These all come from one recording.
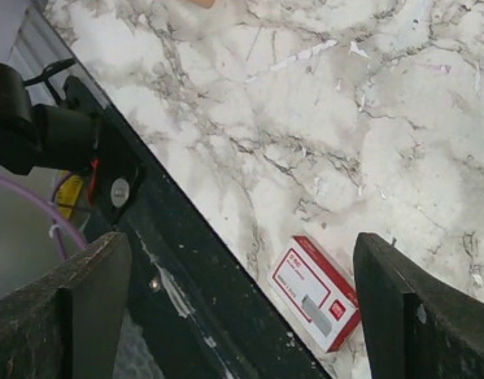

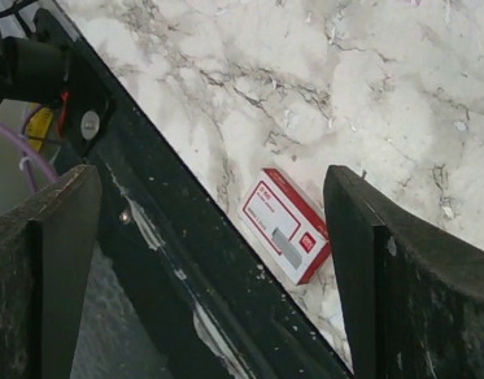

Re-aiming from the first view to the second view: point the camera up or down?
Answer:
down
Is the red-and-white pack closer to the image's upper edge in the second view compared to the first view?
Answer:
yes
